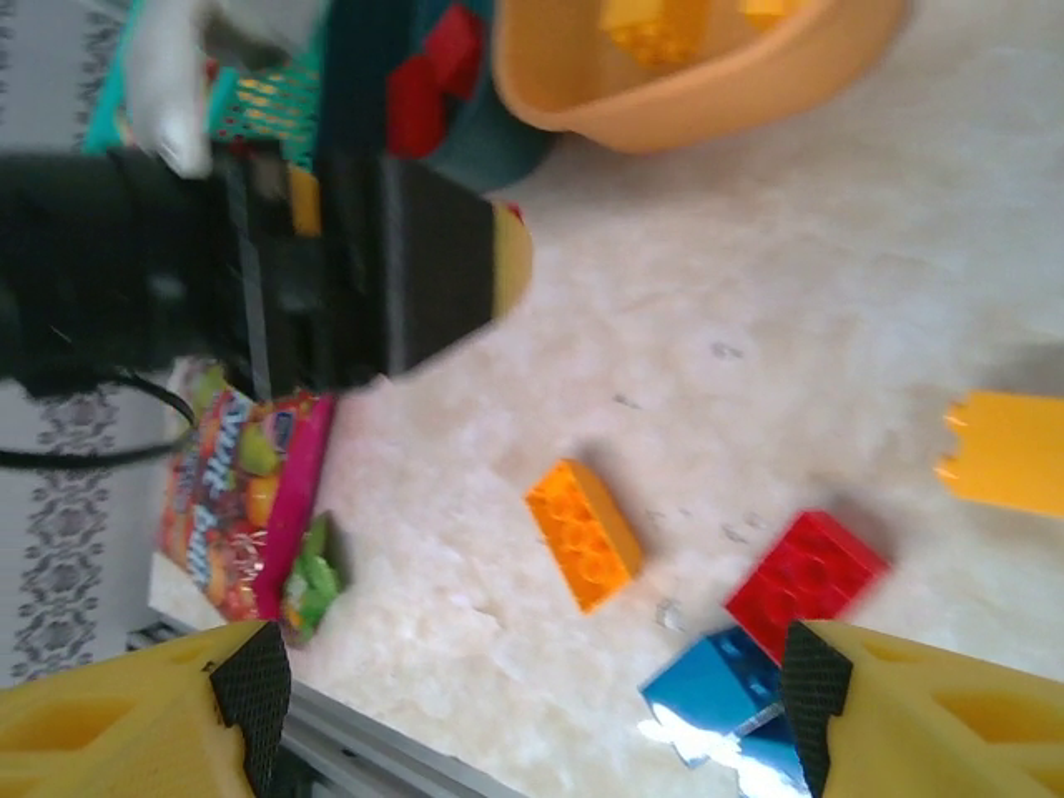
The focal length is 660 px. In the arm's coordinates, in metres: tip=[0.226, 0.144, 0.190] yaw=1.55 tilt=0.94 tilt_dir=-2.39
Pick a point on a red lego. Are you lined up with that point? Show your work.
Red lego: at (818, 569)
Going straight down, the gripper lands at: (876, 576)
Gap right in the picture ~ -0.018 m
Gap up in the picture ~ 0.002 m
Picture right, in the arm's axes = (cos(yaw), sin(yaw)) = (cos(1.55), sin(1.55)) = (0.021, 1.000)
Picture up, in the arm's axes = (-sin(yaw), cos(yaw)) = (-1.000, 0.021)
Move = gap right * picture right + gap up * picture up = -0.018 * (0.021, 1.000) + 0.002 * (-1.000, 0.021) = (-0.002, -0.018) m
New position = tip + move = (0.226, 0.144) + (-0.002, -0.018) = (0.224, 0.126) m
Length of the move = sqrt((-0.002)**2 + (-0.018)**2) = 0.018 m
Lined up (within 0.02 m)? 0.018 < 0.02, so yes
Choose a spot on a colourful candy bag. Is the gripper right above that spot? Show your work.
Colourful candy bag: at (241, 489)
Going straight down, the gripper lands at: (876, 576)
Gap right in the picture ~ -0.415 m
Gap up in the picture ~ 0.039 m
Picture right, in the arm's axes = (cos(yaw), sin(yaw)) = (cos(1.55), sin(1.55)) = (0.021, 1.000)
Picture up, in the arm's axes = (-sin(yaw), cos(yaw)) = (-1.000, 0.021)
Move = gap right * picture right + gap up * picture up = -0.415 * (0.021, 1.000) + 0.039 * (-1.000, 0.021) = (-0.048, -0.414) m
New position = tip + move = (0.226, 0.144) + (-0.048, -0.414) = (0.178, -0.270) m
Length of the move = sqrt((-0.048)**2 + (-0.414)**2) = 0.417 m
Lined up (within 0.02 m)? 0.417 >= 0.02, so no
